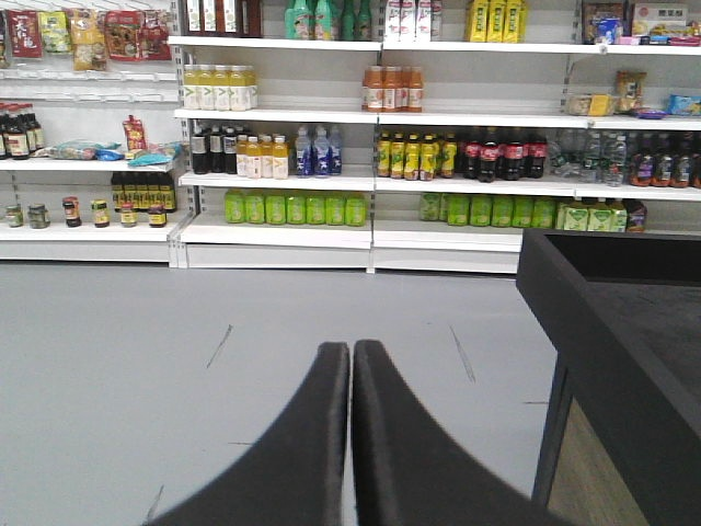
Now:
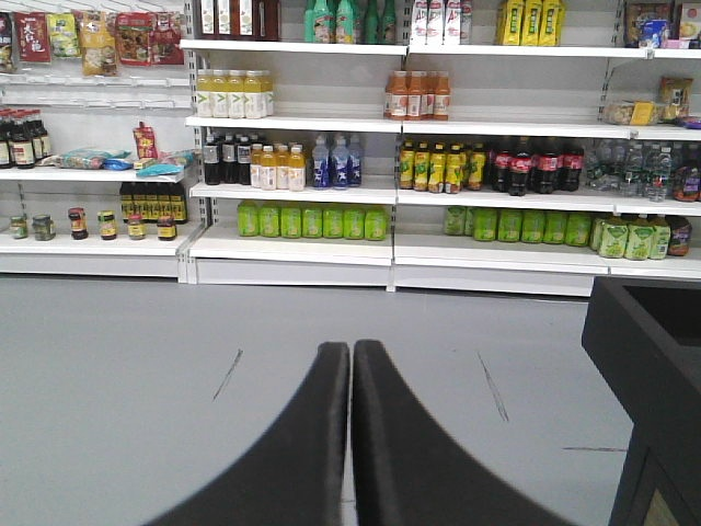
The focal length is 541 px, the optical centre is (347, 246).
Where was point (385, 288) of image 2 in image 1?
[364, 270]
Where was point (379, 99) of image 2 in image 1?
[357, 92]
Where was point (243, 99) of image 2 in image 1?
[229, 92]
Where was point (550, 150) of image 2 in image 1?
[516, 140]
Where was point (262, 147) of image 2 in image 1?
[247, 138]
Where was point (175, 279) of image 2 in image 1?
[166, 264]
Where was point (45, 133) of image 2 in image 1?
[38, 126]
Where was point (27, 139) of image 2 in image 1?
[22, 132]
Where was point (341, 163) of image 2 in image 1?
[322, 153]
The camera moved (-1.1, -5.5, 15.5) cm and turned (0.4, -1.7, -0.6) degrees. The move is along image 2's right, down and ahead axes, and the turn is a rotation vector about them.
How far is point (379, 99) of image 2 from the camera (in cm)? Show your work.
Same point in image 1: (357, 92)
Lens distortion: small
Without the rotation = (357, 92) rotated by (-0.4, 1.7, 0.6) degrees = (375, 96)
Shift in x = 375 - 379 = -4 px, too small to triangulate
Depth ~ 246.0 cm
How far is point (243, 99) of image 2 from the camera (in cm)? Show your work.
Same point in image 1: (229, 92)
Lens distortion: small
Without the rotation = (229, 92) rotated by (-0.4, 1.7, 0.6) degrees = (248, 96)
Shift in x = 248 - 243 = 5 px, too small to triangulate
Depth ~ 218.0 cm
